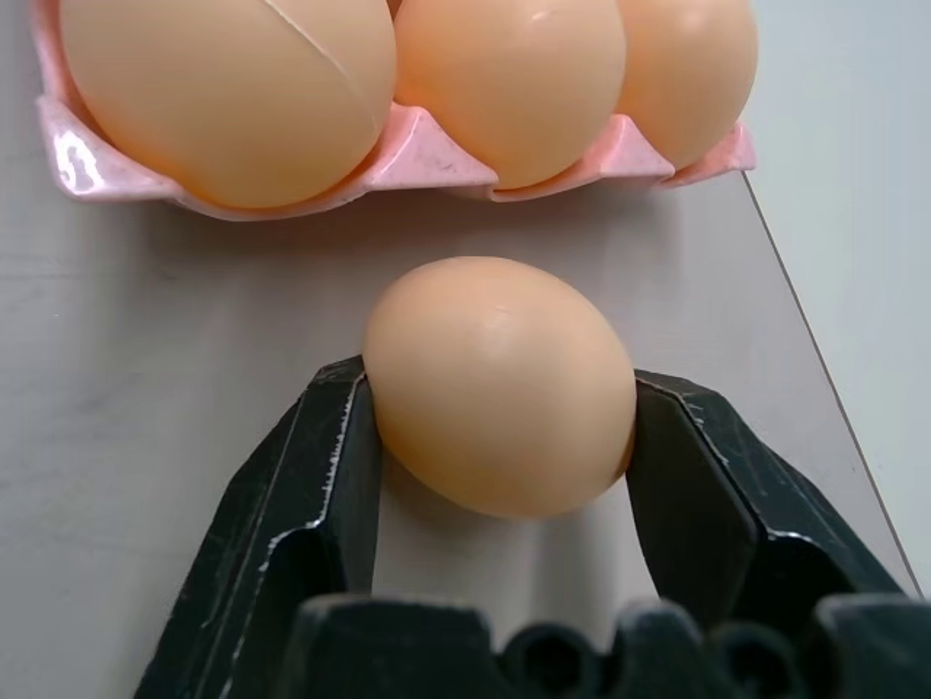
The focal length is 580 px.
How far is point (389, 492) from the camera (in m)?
0.090
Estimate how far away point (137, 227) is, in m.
0.089
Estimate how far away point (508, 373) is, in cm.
7.7
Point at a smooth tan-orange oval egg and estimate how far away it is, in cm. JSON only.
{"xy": [498, 388], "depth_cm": 7.6}
